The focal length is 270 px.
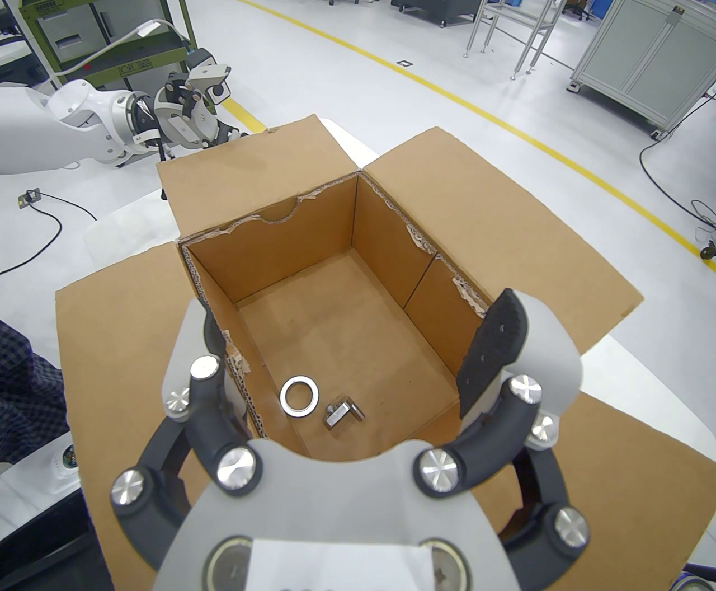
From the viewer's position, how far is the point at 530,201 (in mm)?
281

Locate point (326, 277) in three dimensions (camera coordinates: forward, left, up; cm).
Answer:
(43.2, 3.3, 0.7)

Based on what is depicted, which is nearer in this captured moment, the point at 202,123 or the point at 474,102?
the point at 202,123

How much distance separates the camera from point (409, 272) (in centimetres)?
34.2

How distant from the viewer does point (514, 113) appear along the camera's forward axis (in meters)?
2.019

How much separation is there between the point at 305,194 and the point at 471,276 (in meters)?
0.206

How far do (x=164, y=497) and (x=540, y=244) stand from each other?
0.331 meters

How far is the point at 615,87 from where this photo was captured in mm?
1963

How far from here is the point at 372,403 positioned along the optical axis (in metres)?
0.352

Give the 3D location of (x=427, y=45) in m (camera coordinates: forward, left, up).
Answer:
(2.574, -0.842, 2.410)

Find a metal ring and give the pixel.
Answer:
[300, 395]

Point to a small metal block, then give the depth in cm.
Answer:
[342,414], 33.1 cm

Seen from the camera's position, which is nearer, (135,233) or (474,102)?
(135,233)

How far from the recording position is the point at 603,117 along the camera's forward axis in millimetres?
2130

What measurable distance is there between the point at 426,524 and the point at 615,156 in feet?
9.455

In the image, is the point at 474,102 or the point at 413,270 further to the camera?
the point at 474,102

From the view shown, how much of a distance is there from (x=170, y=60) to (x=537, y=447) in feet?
5.860

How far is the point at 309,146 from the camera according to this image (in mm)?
342

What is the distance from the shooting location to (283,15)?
275.3 centimetres
